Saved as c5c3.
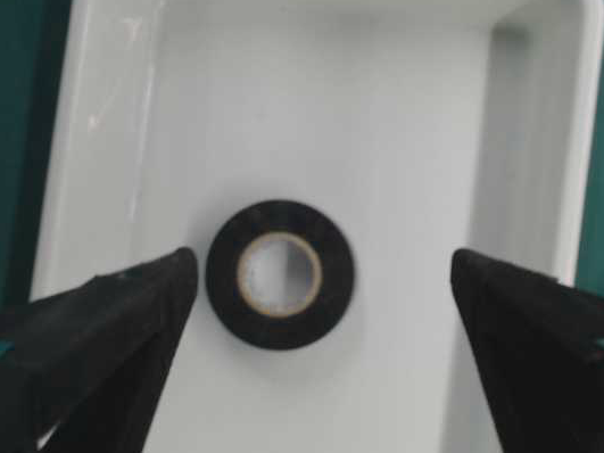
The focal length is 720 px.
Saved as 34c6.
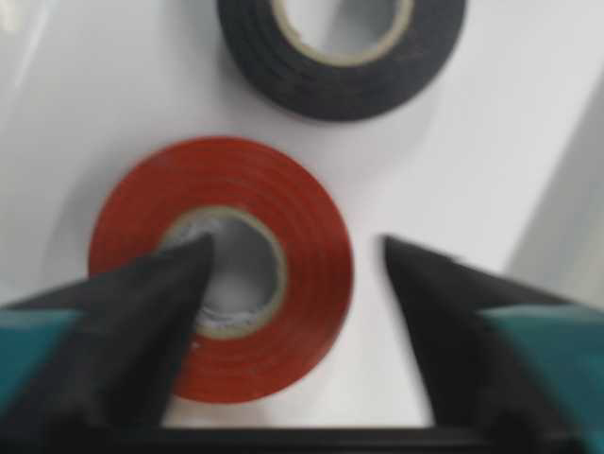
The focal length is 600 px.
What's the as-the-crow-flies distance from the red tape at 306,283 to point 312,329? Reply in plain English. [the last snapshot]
Straight-line distance, the red tape at 306,283 to point 312,329: 1.3 centimetres.
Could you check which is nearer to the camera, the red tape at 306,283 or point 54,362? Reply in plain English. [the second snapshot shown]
Weighing the red tape at 306,283 against point 54,362 for camera distance, the nearer is point 54,362.
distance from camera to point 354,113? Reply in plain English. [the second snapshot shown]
Looking through the camera, point 354,113 is about 16.2 centimetres away.
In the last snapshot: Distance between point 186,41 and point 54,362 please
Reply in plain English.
A string stretched from point 186,41 to point 54,362 would measure 11.6 centimetres.
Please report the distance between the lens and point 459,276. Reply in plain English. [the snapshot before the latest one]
The image puts point 459,276 at a depth of 15.7 centimetres.
